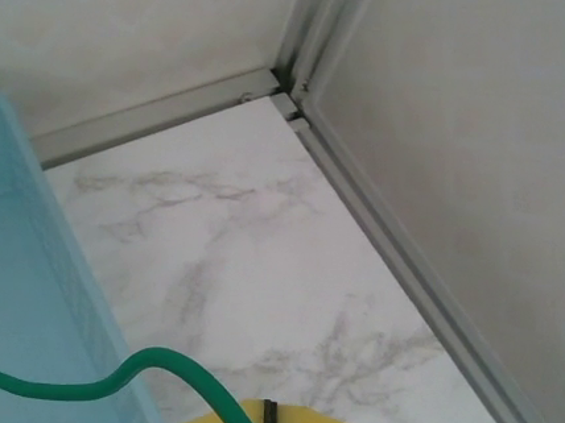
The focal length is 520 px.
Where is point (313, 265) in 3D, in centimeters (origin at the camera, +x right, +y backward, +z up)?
(2.2, -36.9, -3.9)

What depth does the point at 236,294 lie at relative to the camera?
34.2 centimetres

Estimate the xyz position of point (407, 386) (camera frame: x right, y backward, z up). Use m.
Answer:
(0.083, -0.344, -0.117)

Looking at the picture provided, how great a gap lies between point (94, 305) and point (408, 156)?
0.28 metres

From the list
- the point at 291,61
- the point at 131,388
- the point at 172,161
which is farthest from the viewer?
the point at 291,61

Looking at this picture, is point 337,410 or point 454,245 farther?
point 454,245

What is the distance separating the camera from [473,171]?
382mm

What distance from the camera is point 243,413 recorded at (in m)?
0.07

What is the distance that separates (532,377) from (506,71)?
233 millimetres

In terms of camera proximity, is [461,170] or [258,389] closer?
[258,389]

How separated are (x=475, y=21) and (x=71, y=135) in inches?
11.14

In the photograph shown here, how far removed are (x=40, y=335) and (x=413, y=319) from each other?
0.24 m

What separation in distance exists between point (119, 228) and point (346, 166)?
193mm

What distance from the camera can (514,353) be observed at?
0.41 meters

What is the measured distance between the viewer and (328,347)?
342mm

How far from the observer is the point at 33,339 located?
0.29 m

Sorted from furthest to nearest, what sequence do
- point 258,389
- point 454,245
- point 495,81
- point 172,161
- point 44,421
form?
point 454,245 > point 172,161 > point 495,81 > point 258,389 > point 44,421

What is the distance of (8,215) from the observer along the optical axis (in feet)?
1.05

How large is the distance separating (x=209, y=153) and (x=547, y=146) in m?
0.23

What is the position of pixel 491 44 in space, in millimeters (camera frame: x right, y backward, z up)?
(131, -334, 105)

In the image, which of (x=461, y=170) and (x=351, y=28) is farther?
(x=351, y=28)

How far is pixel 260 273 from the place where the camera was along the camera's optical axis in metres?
0.35

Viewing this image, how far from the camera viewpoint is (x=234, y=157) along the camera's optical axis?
39.5 centimetres
